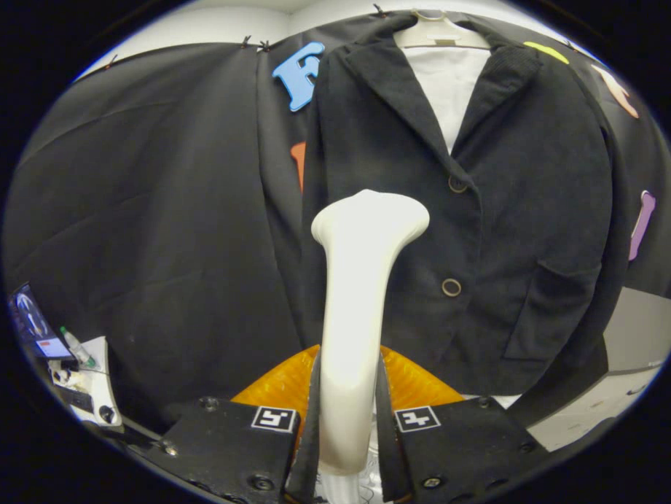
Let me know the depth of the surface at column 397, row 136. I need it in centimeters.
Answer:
Looking through the camera, the surface at column 397, row 136 is about 22.7 centimeters away.
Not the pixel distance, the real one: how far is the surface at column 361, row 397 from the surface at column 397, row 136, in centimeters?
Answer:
The vector from the surface at column 361, row 397 to the surface at column 397, row 136 has a length of 27.2 centimeters.
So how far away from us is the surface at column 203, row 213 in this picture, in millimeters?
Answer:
The depth of the surface at column 203, row 213 is 726 millimeters.
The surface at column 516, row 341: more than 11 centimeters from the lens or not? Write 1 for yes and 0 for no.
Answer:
1
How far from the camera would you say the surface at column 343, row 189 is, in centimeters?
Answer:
The surface at column 343, row 189 appears at a camera distance of 30.1 centimeters.
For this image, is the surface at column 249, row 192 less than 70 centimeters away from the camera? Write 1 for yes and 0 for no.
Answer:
0
